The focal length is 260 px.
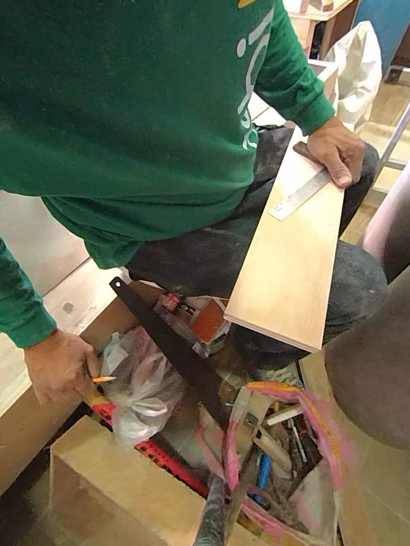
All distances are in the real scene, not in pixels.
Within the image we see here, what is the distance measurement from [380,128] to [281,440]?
5.227 feet

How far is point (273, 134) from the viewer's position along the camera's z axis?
56.0 centimetres

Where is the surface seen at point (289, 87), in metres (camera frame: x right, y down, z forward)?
(0.151, -0.331, 0.453)

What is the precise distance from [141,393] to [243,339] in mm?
288

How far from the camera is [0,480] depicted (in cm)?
51.6

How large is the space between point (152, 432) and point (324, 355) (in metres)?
0.57

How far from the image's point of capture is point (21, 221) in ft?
2.43

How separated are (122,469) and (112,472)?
20mm

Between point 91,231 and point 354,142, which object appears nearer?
point 91,231

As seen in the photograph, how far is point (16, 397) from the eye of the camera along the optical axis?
0.45 meters

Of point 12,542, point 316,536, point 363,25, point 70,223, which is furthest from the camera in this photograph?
point 363,25

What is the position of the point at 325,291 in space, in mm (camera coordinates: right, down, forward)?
(159, 25, 336)

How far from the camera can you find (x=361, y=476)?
66.7 centimetres

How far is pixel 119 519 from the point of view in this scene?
2.150ft

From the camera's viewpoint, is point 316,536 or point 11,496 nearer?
point 316,536

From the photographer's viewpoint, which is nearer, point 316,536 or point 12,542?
point 316,536

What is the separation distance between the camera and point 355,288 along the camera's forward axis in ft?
1.23

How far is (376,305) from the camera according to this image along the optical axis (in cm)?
38.0

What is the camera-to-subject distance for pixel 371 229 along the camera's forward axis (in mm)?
758

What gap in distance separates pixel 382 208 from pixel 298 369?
53.5 centimetres

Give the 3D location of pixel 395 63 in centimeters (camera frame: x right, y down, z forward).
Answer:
(119.6, -131.6, 160.4)

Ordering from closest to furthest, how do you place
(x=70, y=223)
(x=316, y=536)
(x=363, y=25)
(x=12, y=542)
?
(x=70, y=223)
(x=316, y=536)
(x=12, y=542)
(x=363, y=25)

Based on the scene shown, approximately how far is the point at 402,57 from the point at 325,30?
0.65 meters
